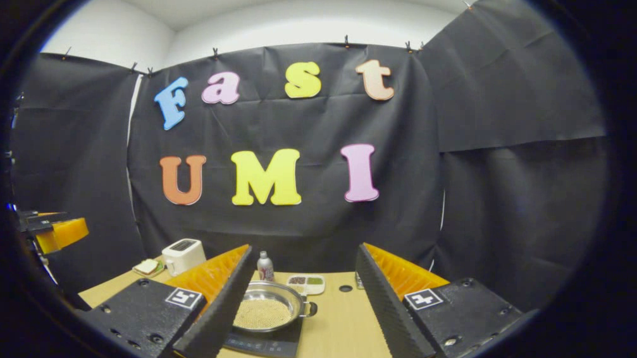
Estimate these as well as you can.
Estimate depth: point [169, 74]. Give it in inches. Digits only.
42.2
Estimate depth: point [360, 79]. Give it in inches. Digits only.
40.8
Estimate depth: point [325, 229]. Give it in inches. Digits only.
39.1
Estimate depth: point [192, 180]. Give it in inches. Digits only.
39.5
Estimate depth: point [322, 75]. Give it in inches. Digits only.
41.4
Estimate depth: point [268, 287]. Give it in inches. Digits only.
23.2
